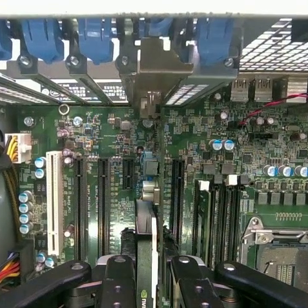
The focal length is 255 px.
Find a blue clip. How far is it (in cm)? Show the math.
Pixel: (95, 35)
Edges: (79, 41), (111, 40)
Span in the image = sqrt((111 - 79)^2 + (41 - 40)^2) = 32 px
Real span: about 1.1 cm
Depth = focal length * real span / span in the image = 255 * 1.1 / 32 = 8.8 cm
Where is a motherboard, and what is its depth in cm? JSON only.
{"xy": [117, 129], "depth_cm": 21.2}
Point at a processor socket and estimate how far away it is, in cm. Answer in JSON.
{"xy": [286, 252], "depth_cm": 21.5}
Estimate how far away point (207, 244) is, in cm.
21.6
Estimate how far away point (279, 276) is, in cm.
21.7
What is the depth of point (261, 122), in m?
0.20
